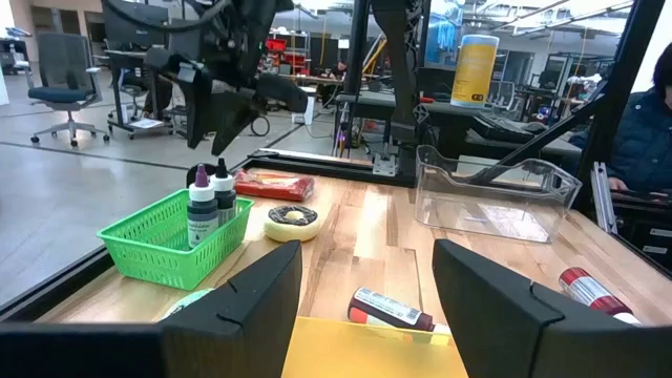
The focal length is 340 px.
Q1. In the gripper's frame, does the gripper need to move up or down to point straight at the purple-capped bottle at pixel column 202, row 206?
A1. Shift down.

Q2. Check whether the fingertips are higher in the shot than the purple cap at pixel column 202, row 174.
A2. No.

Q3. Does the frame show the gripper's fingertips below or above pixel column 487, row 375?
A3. The gripper's fingertips appear above pixel column 487, row 375 in the frame.

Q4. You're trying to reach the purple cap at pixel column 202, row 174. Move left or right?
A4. I'd say left.

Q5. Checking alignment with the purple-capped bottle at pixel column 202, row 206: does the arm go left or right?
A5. Looks like left.

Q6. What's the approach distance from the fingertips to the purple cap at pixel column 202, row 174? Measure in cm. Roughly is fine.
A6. Approx. 27 cm.

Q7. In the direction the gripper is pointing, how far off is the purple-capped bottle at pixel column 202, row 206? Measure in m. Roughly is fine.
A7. 0.26 m in the pointing direction.

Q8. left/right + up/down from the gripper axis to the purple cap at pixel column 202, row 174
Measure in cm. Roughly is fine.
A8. Shift 17 cm left and 6 cm down.

